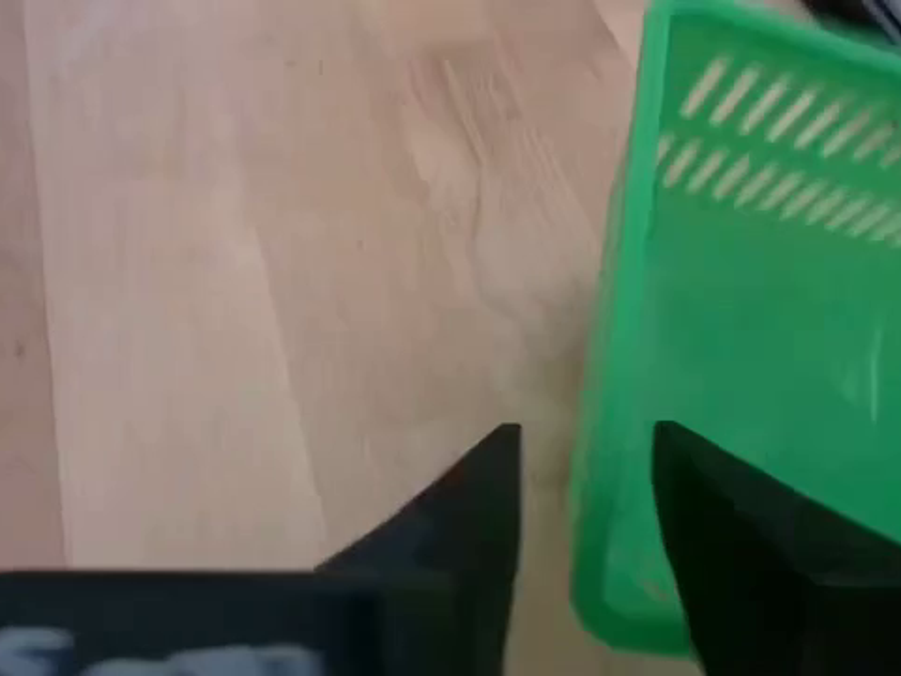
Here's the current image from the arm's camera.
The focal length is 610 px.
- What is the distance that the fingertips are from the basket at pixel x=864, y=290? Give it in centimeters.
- 11.0 centimeters
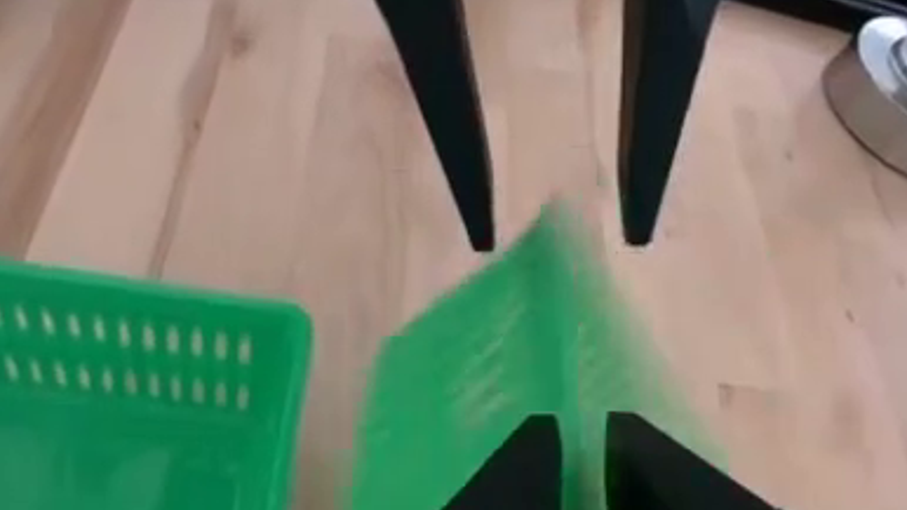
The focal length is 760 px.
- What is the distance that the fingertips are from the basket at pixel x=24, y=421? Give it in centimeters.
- 21.0 centimeters
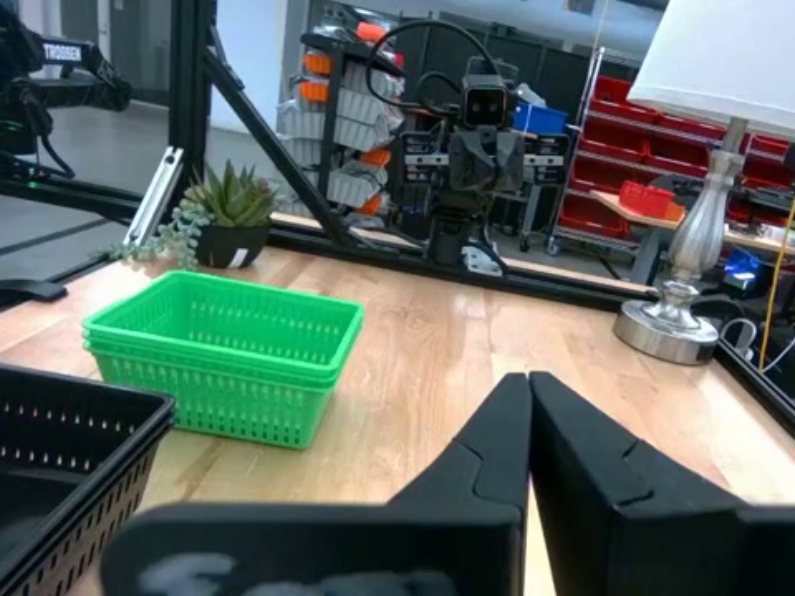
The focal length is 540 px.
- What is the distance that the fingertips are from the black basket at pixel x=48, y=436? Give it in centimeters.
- 28.3 centimeters
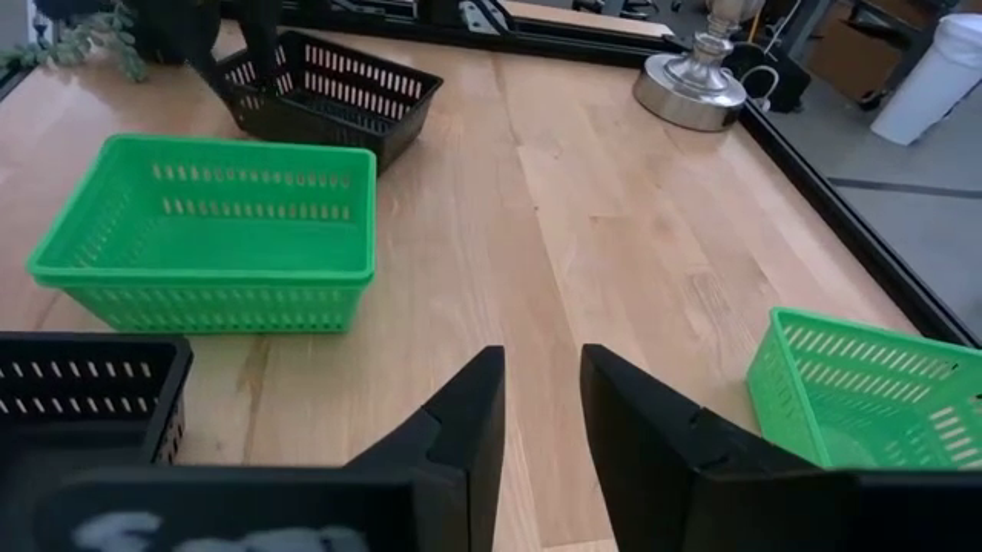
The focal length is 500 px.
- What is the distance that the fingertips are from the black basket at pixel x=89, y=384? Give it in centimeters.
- 21.5 centimeters
